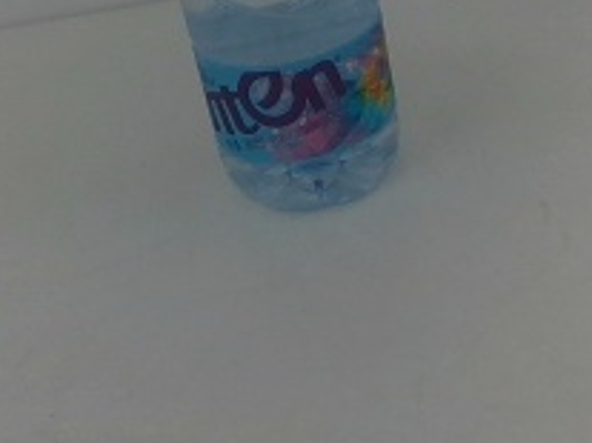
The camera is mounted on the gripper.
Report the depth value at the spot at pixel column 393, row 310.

40.8 centimeters

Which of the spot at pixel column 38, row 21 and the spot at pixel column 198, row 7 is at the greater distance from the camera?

the spot at pixel column 38, row 21

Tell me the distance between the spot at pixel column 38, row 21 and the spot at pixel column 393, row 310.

32.2 centimeters

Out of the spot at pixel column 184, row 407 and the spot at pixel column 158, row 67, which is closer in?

the spot at pixel column 184, row 407

